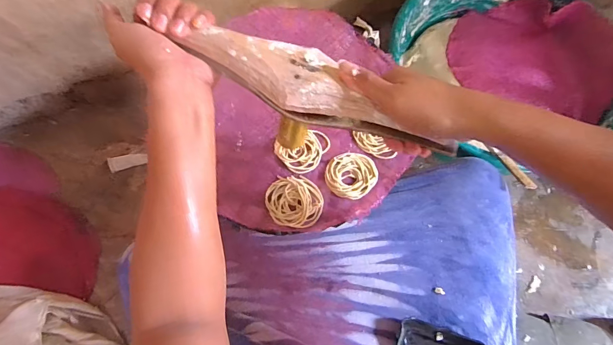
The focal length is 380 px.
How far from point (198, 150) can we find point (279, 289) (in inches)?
9.89

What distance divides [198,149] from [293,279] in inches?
9.91

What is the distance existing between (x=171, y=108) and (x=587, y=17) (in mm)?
796

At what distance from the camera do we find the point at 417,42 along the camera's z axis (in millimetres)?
830

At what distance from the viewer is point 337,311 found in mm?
502

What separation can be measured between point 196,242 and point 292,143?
15.9 centimetres

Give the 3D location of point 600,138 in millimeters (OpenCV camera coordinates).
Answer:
(228, -26, 286)

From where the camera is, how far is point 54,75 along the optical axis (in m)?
0.758

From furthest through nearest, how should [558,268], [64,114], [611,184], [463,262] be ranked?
[64,114], [558,268], [463,262], [611,184]

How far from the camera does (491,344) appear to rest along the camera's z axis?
1.566 feet

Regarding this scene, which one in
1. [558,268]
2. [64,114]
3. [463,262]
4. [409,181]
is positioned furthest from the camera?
[64,114]

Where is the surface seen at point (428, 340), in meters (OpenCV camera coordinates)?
(0.163, 0.223, 0.481)

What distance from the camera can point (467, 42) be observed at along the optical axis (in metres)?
0.781

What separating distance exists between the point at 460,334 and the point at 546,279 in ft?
1.158

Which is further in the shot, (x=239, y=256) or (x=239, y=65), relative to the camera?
(x=239, y=256)

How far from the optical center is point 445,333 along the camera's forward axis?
47.6 centimetres

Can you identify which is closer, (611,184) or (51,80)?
(611,184)

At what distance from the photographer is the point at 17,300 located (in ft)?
2.135

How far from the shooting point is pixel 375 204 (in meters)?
0.480

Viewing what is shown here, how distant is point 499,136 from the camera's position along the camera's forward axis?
305 mm

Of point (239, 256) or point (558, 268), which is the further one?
point (558, 268)

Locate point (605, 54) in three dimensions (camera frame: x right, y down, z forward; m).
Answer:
(0.563, -0.221, 0.706)

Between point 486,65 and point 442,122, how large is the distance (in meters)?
0.523
